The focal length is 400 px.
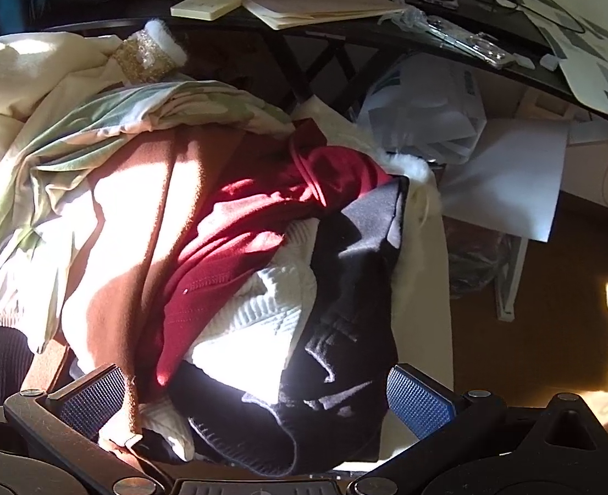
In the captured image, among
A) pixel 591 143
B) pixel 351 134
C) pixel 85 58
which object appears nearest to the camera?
pixel 85 58

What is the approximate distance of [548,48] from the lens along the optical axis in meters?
0.597

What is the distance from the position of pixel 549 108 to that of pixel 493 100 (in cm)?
20.7

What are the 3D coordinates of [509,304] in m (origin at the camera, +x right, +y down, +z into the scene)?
(0.600, 0.154, 1.076)

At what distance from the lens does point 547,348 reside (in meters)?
1.053

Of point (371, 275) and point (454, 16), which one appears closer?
point (371, 275)

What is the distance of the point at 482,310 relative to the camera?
43.33 inches

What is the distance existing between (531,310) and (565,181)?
595 mm

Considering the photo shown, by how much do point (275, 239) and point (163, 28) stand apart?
1.168 ft

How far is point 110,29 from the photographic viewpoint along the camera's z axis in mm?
581

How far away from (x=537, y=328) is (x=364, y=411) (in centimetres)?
99.0

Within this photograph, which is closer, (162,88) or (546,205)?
(162,88)

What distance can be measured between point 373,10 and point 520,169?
0.544 meters

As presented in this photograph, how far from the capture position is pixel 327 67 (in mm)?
1132

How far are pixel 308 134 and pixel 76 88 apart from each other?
0.324 metres

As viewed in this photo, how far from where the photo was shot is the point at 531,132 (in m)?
0.898

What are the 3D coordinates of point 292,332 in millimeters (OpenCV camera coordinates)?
(-8, 66, 317)

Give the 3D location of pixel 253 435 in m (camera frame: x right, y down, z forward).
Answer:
(-0.039, 0.155, 0.313)

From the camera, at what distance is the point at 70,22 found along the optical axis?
0.575m

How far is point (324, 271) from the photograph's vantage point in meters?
0.395

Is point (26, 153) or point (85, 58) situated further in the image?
point (85, 58)

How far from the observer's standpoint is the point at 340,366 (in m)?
0.324

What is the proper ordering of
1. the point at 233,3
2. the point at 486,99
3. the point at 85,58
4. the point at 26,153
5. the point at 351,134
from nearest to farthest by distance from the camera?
the point at 26,153 < the point at 85,58 < the point at 233,3 < the point at 351,134 < the point at 486,99
